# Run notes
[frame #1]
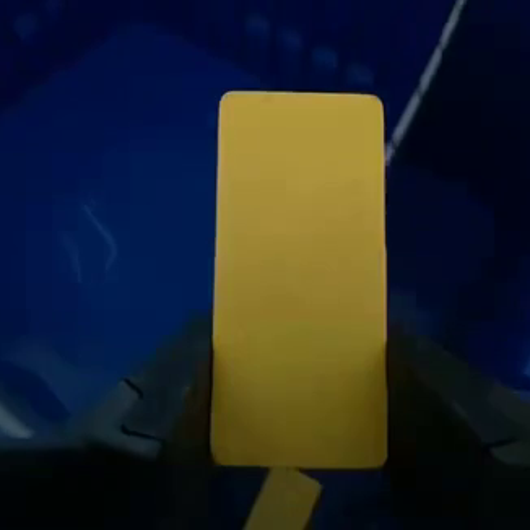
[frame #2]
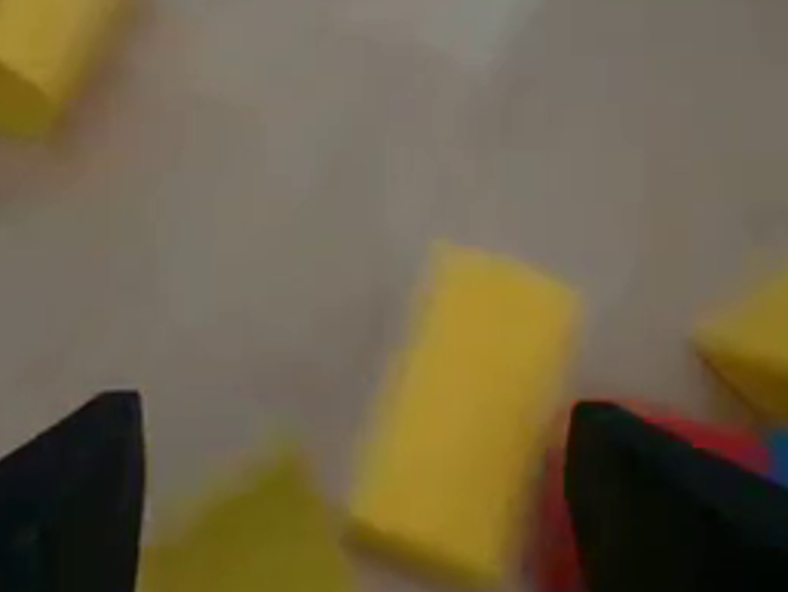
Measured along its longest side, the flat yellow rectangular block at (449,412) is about 6 centimetres.
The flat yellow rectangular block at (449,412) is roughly 3 centimetres across.
